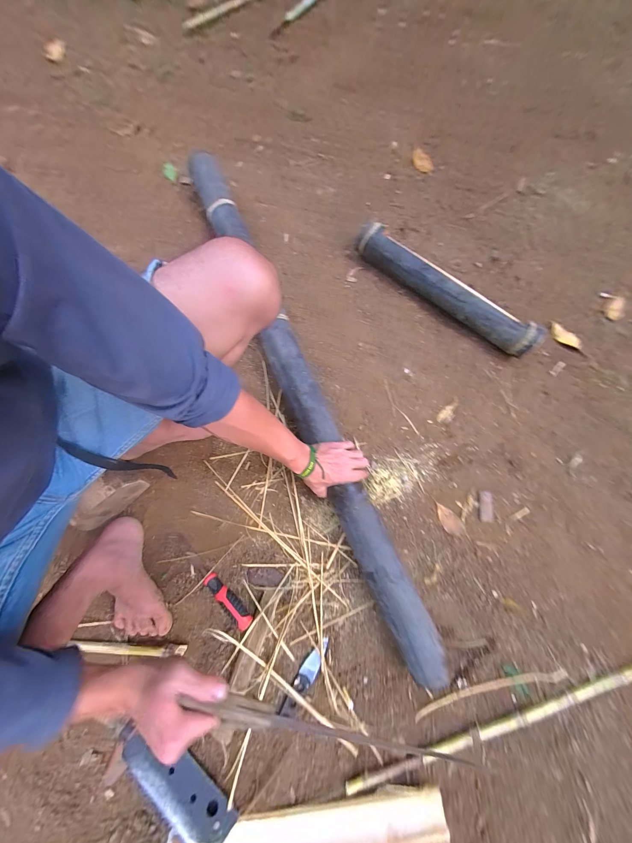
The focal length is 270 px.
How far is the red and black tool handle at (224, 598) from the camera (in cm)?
53.8
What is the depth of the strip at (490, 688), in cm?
51.7
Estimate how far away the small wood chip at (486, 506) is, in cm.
61.7
